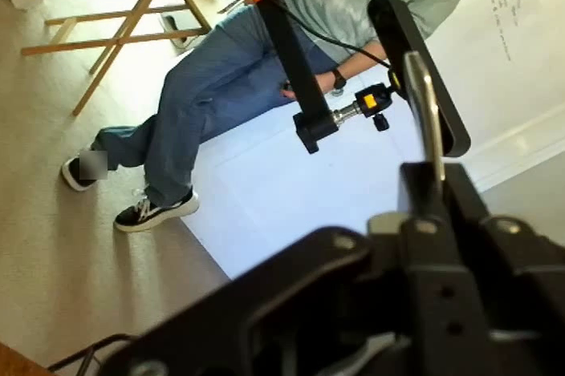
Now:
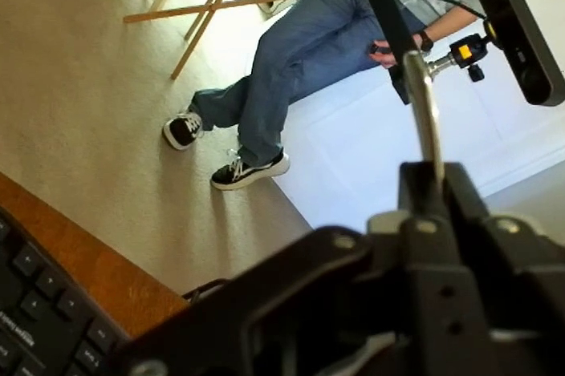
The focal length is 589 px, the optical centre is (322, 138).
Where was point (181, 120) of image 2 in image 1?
[83, 159]
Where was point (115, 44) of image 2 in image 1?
[10, 77]
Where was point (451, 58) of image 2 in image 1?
[356, 106]
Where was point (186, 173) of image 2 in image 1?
[86, 216]
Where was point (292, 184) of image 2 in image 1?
[201, 225]
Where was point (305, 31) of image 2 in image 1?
[213, 68]
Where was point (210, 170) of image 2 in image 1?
[113, 212]
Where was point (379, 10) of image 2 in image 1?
[282, 54]
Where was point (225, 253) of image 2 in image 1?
[128, 302]
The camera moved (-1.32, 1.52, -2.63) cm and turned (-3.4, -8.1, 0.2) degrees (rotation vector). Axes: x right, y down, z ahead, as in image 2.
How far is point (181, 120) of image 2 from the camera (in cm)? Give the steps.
In image 1: (83, 159)
Lens distortion: small
Without the rotation = (83, 159) rotated by (3.4, 8.1, -0.2) degrees = (175, 124)
Parallax in x = 175 - 181 = -6 px, too small to triangulate
Depth by eye ≈ 212.7 cm
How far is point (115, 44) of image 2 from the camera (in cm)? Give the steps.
In image 1: (10, 77)
Lens distortion: small
Without the rotation = (10, 77) rotated by (3.4, 8.1, -0.2) degrees = (108, 47)
Parallax in x = 108 - 115 = -7 px, too small to triangulate
Depth by eye ≈ 207.9 cm
